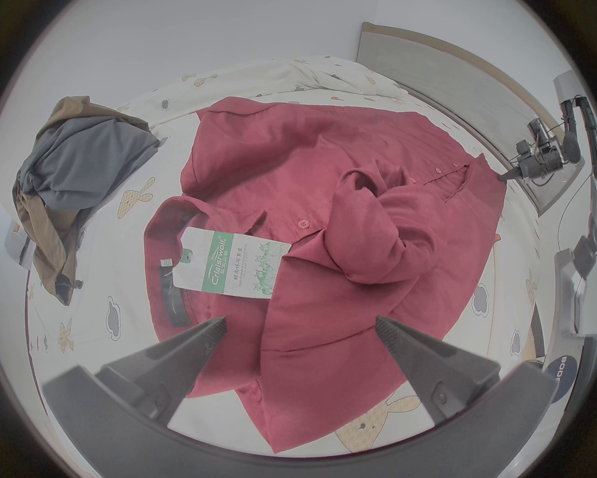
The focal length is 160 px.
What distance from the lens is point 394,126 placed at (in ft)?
0.95

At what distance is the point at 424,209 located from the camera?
9.9 centimetres

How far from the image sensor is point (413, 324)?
10.7 centimetres

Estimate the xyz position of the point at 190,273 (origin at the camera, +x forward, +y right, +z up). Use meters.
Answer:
(0.104, -0.079, -0.025)

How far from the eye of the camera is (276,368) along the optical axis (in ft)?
0.29

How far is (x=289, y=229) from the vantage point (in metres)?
0.16

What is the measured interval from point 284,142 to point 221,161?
0.08 meters

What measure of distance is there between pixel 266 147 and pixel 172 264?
156mm

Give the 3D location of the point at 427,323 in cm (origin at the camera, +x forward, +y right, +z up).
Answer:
(10.6, 11.1, -7.3)

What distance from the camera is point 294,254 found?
4.91 inches

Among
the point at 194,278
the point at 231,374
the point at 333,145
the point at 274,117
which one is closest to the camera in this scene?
the point at 231,374

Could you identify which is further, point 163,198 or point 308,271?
point 163,198

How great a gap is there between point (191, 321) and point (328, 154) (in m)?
0.25

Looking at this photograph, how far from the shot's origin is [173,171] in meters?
0.21

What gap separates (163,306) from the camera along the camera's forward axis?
0.315 ft

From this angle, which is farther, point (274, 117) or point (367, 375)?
point (274, 117)

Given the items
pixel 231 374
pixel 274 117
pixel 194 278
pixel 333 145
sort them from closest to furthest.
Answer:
1. pixel 231 374
2. pixel 194 278
3. pixel 274 117
4. pixel 333 145

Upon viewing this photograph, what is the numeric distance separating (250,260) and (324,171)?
14.6 centimetres

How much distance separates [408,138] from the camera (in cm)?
27.3

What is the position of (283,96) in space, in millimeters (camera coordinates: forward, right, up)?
(378, -43, 422)

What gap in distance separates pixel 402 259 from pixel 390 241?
17mm

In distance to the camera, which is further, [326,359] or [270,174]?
[270,174]

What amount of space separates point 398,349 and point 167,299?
158mm
